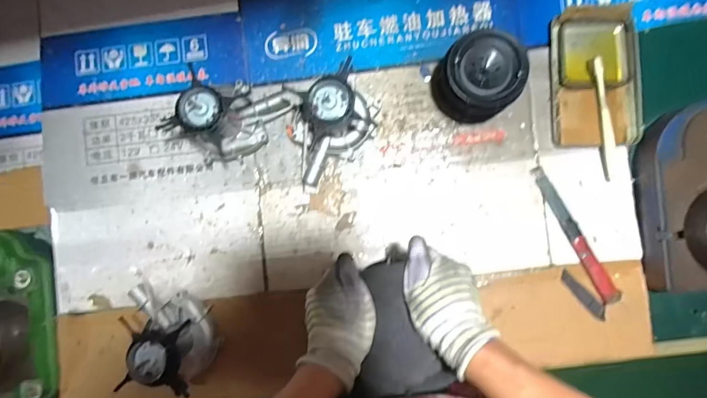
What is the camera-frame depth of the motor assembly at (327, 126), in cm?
50.7
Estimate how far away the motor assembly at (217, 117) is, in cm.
50.9
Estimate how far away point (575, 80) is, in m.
0.52
